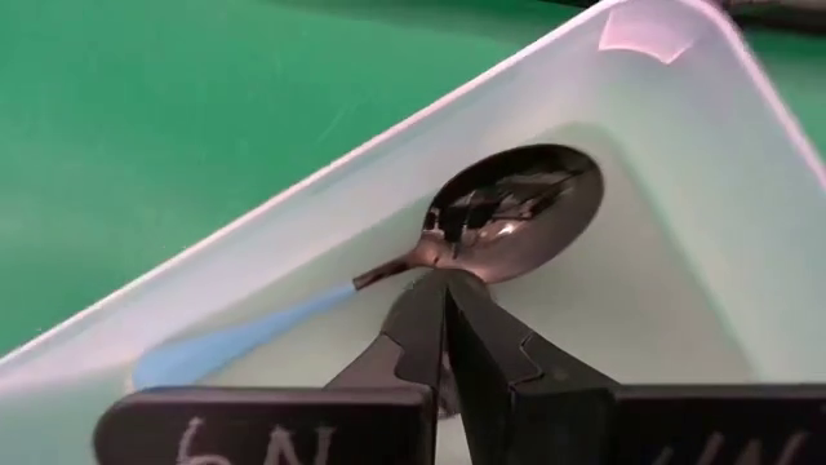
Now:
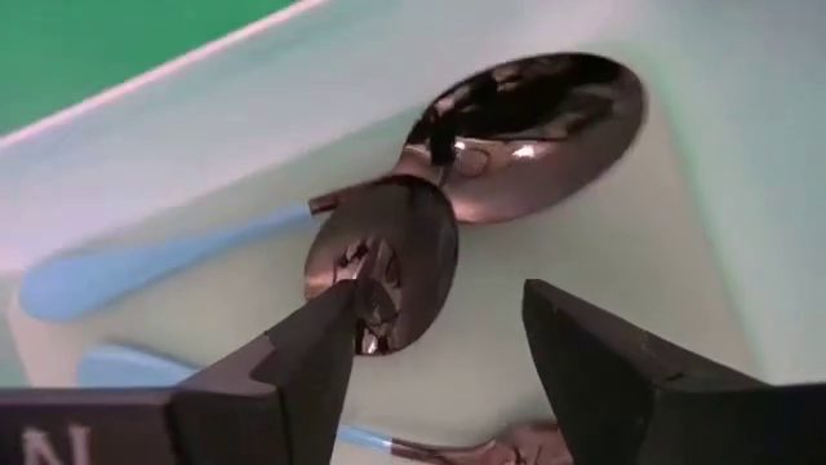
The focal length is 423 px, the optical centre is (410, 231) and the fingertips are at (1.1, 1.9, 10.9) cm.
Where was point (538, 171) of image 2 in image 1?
[521, 240]
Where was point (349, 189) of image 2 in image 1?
[385, 266]
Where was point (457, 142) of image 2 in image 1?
[460, 224]
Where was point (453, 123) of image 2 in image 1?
[453, 210]
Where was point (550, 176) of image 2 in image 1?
[532, 243]
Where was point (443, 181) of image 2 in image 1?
[455, 254]
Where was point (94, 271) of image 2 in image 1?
[192, 352]
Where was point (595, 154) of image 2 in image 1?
[568, 222]
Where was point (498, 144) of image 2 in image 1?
[488, 223]
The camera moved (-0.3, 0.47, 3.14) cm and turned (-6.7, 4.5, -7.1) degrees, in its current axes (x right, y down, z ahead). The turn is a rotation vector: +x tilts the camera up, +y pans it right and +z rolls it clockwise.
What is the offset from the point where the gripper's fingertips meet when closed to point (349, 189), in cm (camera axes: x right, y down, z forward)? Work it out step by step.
Match in image 1: (385, 266)
Lens distortion: small
Without the rotation = (385, 266) rotated by (6.7, -4.5, 7.1) degrees = (350, 211)
Parallax in y = 211 − 189 = 22 px
Pixels from centre = 211 − 231 = -20 px
Depth = (focal length × move down − pixels from centre × move ahead) ÷ parallax = (423 × 0.47 − (-20) × 3.14) ÷ 22 = (198.81 − (-62.8)) ÷ 22 = 261.61 ÷ 22 = 11.9 cm
Right of the camera = (x − centre x) × depth ÷ focal length = (349 − 410) × 11.9 ÷ 423 = -1.7 cm
Down from the camera = (y − centre y) × depth ÷ focal length = (189 − 231) × 11.9 ÷ 423 = -1.2 cm
Offset = (right, down, depth) − fingertips = (-1.7, -1.2, 11.9) − (1.1, 1.9, 10.9) = (-2.8, -3.1, 1.0) cm
Is that point where the fingertips would close? no
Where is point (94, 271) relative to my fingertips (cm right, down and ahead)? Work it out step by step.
Match in image 1: (192, 352)
Lens distortion: small
Without the rotation = (192, 352) rotated by (6.7, -4.5, 7.1) degrees = (143, 274)
Parallax in x = 143 − 94 = 49 px
Pixels from centre = 143 − 410 = -267 px
Depth = (focal length × move right − pixels from centre × move ahead) ÷ parallax = (423 × (-0.3) − (-267) × 3.14) ÷ 49 = (-126.9 − (-838.38)) ÷ 49 = 711.48 ÷ 49 = 14.5 cm
Right of the camera ≈ -11.0 cm
Down from the camera ≈ 1.4 cm
Offset = (right, down, depth) − fingertips = (-11.0, 1.4, 14.5) − (1.1, 1.9, 10.9) = (-12.1, -0.5, 3.6) cm
Is that point where the fingertips would close? no
